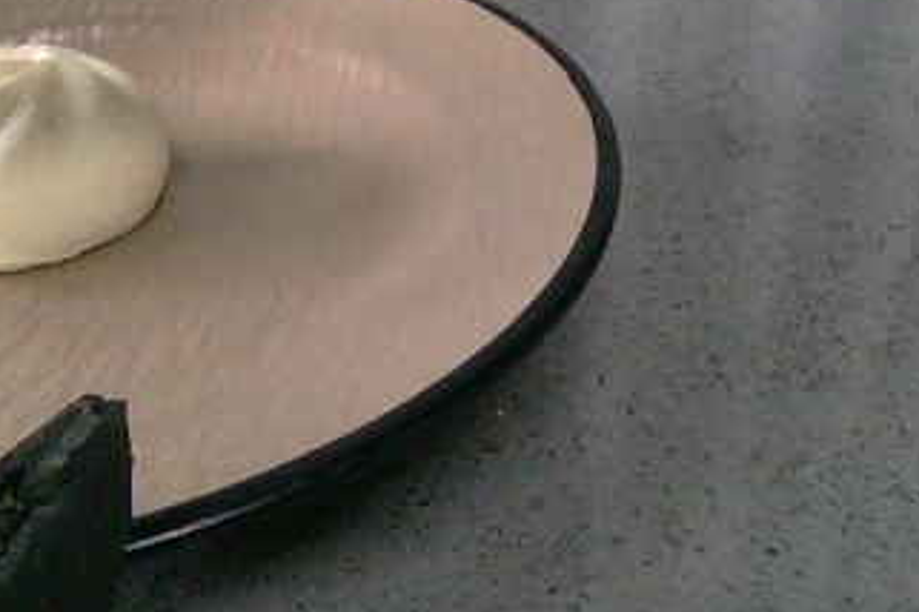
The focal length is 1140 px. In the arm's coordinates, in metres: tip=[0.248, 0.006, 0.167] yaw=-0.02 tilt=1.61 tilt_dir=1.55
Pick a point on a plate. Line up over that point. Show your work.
Plate: at (396, 170)
Going straight down, the gripper lands: below the image
Offset right in the image ≈ -0.028 m
Offset up in the image ≈ 0.144 m
Image right, in the arm's axes = (cos(yaw), sin(yaw)) = (cos(-0.02), sin(-0.02)) = (1.000, -0.020)
Image up, in the arm's axes = (-sin(yaw), cos(yaw)) = (0.020, 1.000)
Move = offset right × image right + offset up × image up = -0.028 × (1.000, -0.020) + 0.144 × (0.020, 1.000) = (-0.025, 0.145) m
New position = tip + move = (0.248, 0.006) + (-0.025, 0.145) = (0.223, 0.151) m
Distance to move = √((-0.025)² + 0.145²) = 0.147 m
Already lined up (within 0.02 m)? 0.147 ≥ 0.02, so no
